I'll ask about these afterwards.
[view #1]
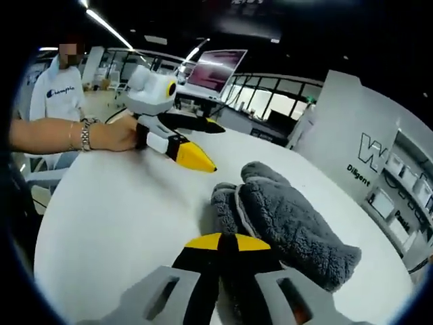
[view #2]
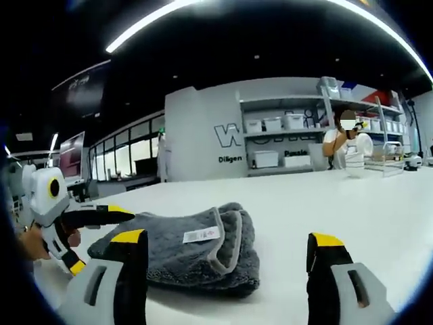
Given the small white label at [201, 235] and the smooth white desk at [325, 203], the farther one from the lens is the smooth white desk.
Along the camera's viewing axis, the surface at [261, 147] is 2673 mm out.
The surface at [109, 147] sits 4377 mm from the camera.
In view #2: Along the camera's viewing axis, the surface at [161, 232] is 200 mm out.
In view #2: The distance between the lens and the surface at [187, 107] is 2823 mm.
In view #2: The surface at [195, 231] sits 199 mm from the camera.
